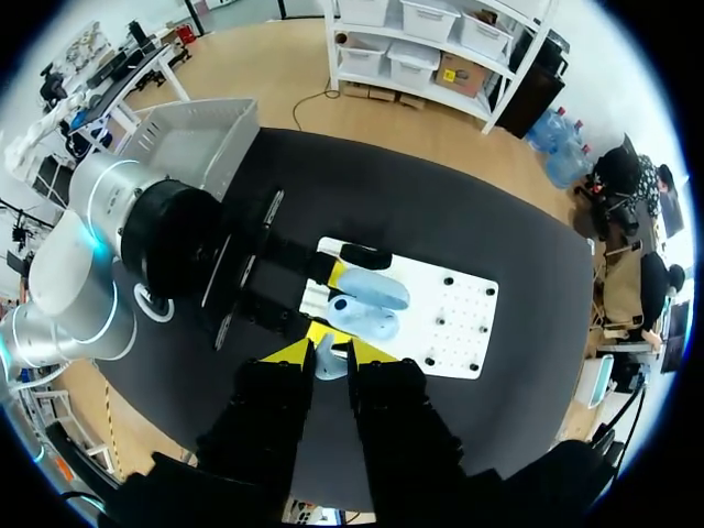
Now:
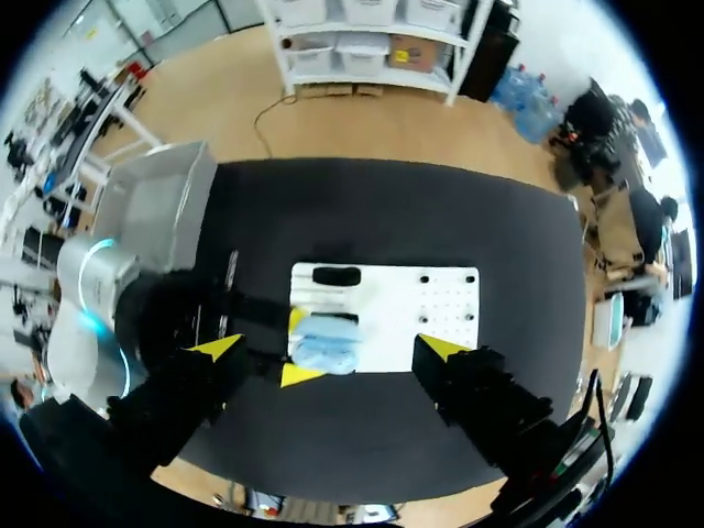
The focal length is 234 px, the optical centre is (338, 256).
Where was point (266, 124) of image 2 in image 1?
[304, 113]
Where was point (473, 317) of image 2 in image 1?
[486, 330]
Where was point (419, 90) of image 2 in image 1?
[460, 112]
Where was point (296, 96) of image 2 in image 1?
[339, 92]
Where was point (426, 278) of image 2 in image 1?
[450, 281]
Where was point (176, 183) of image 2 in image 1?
[213, 137]
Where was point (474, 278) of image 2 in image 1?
[494, 292]
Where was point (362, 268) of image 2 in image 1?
[392, 254]
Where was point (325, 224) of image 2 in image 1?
[360, 206]
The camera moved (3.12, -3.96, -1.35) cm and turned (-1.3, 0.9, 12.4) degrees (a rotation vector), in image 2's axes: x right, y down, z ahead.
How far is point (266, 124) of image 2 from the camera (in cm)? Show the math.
Match in image 1: (304, 113)
Lens distortion: too large to triangulate
Depth ≈ 133.8 cm
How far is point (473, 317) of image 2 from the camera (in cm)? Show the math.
Match in image 1: (486, 330)
Lens distortion: too large to triangulate
Depth ≈ 30.8 cm
